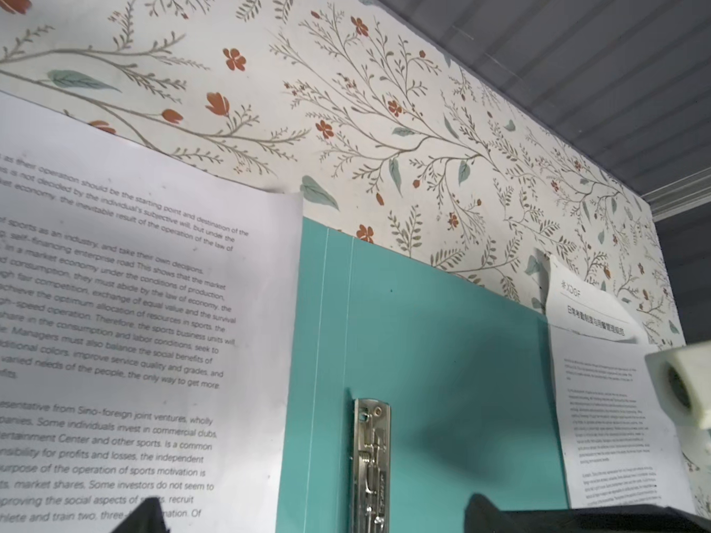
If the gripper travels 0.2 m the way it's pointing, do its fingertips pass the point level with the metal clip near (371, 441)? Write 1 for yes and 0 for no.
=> 1
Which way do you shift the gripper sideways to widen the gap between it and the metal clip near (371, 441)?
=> left
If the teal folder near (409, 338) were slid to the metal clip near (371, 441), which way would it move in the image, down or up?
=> down
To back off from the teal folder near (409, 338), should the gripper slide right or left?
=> left
